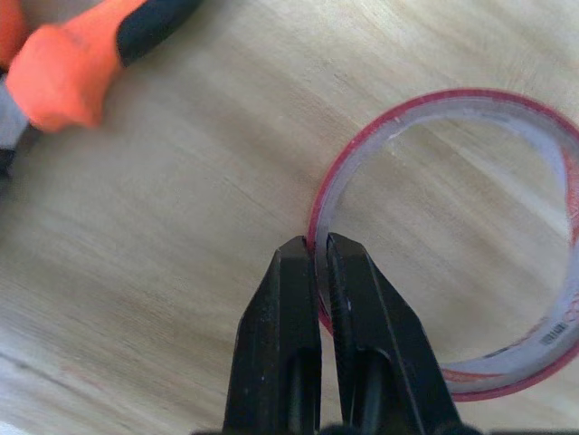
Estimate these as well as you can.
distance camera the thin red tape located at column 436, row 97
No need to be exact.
11 cm
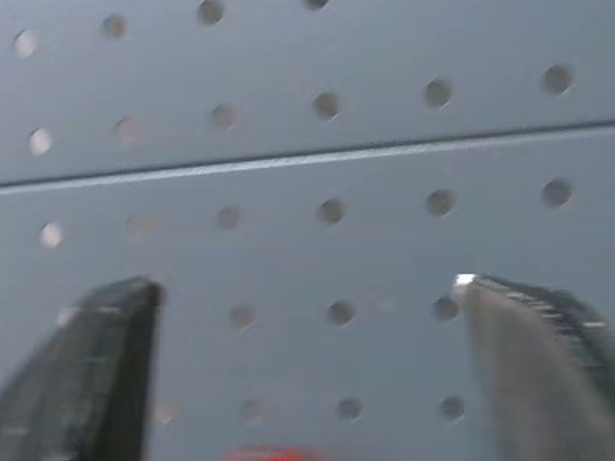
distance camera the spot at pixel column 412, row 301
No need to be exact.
16 cm
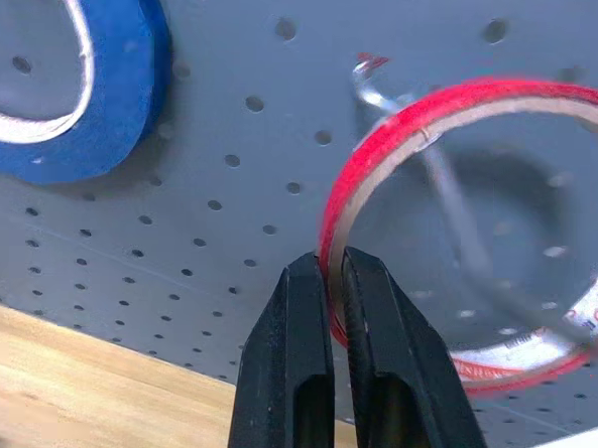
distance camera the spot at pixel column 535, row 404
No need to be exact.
22 cm
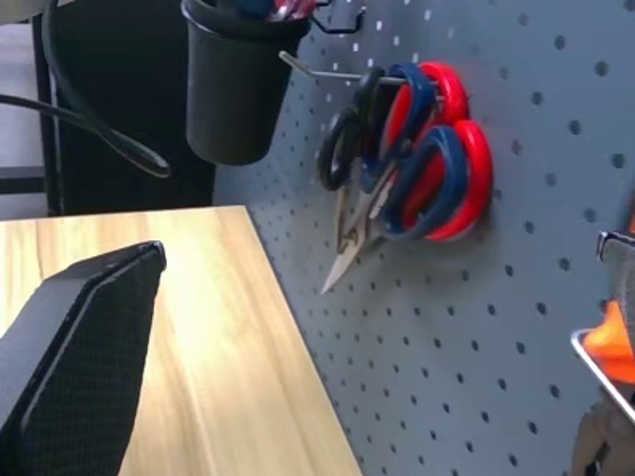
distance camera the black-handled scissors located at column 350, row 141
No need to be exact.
33 cm
